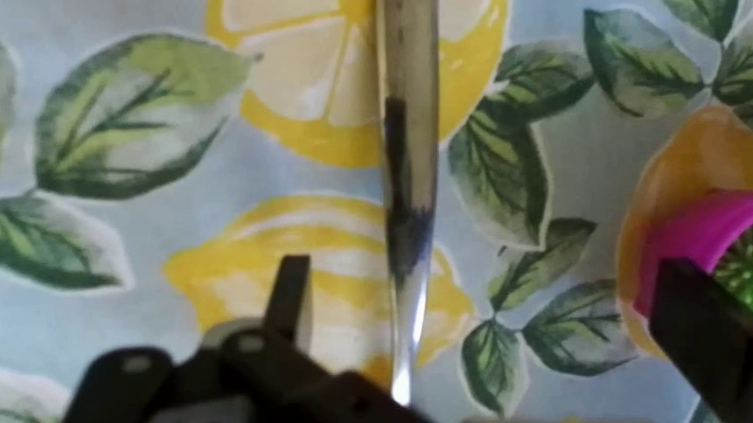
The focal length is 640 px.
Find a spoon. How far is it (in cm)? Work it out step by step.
Location: (407, 129)
Edges: (383, 144), (438, 145)
Apparent size = sqrt((438 - 383)^2 + (145 - 144)^2) = 55 px
Physical size: about 1.5 cm
Depth = focal length * physical size / apparent size = 640 * 1.5 / 55 = 17.5 cm
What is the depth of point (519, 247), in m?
0.19
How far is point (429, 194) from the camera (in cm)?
17.4
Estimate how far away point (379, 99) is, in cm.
16.5
